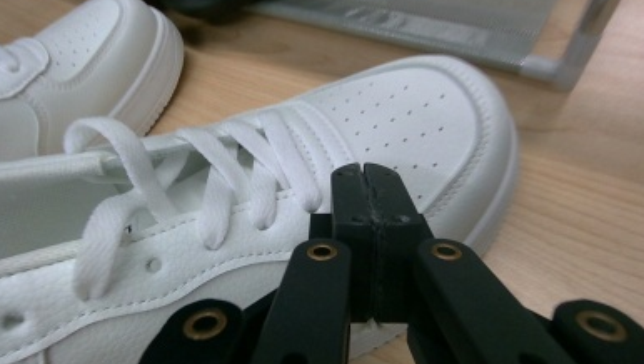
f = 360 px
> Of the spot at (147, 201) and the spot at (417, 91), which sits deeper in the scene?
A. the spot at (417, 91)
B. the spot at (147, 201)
A
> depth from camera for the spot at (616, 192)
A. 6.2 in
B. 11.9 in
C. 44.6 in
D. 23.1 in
A
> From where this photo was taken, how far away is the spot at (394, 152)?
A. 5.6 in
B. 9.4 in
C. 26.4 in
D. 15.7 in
A
